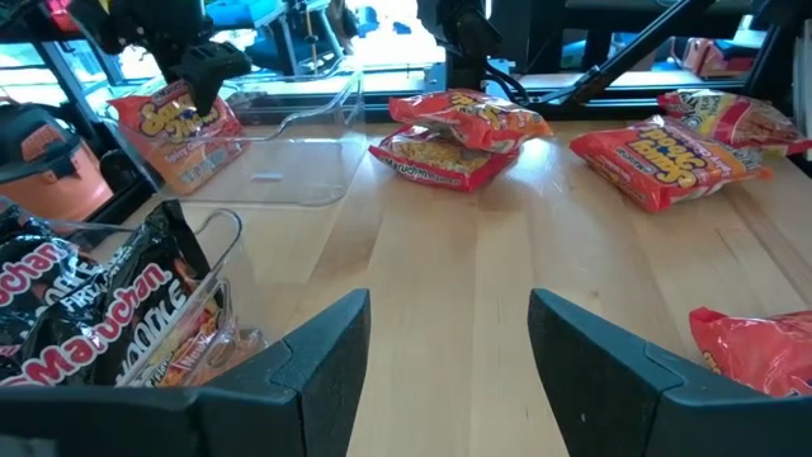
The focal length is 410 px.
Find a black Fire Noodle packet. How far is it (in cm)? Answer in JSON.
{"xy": [94, 334], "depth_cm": 19.5}
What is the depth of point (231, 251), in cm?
23.8
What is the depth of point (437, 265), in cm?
35.3
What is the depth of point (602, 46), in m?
0.876
